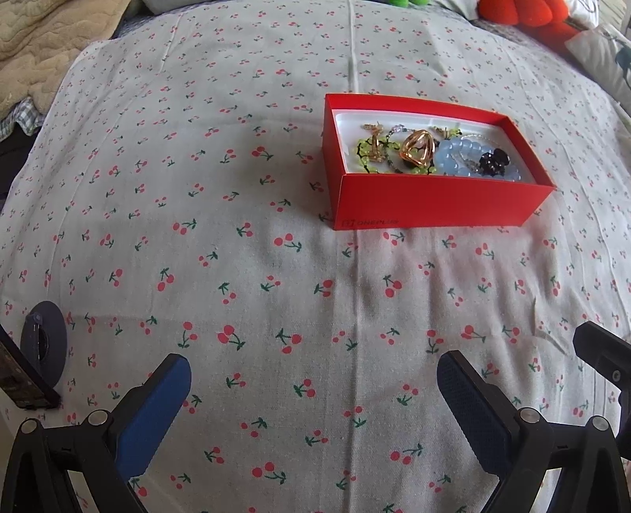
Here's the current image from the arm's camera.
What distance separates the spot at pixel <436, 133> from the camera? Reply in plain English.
It's roughly 215 mm from the lens.
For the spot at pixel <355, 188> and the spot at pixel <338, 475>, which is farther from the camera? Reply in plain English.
That's the spot at pixel <355, 188>.
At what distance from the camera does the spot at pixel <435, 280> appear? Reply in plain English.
Maybe 195 mm.
